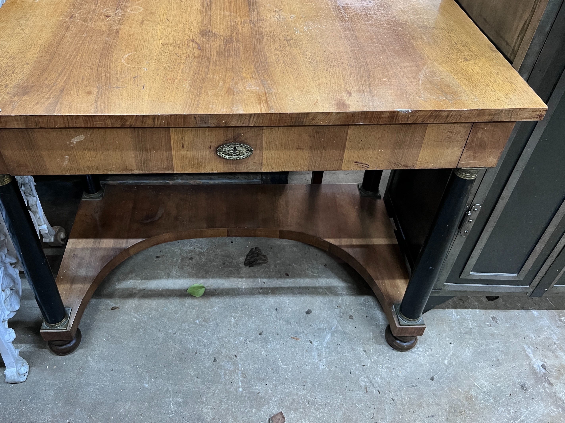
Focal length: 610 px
lens-to-single drawer @ 210,138 distance (inches) = 41
depth of the lower shelf @ 230,219 (inches) = 67
the table top @ 232,59 camera range (inches) = 43
longest side of the lower shelf @ 230,219 (inches) = 35
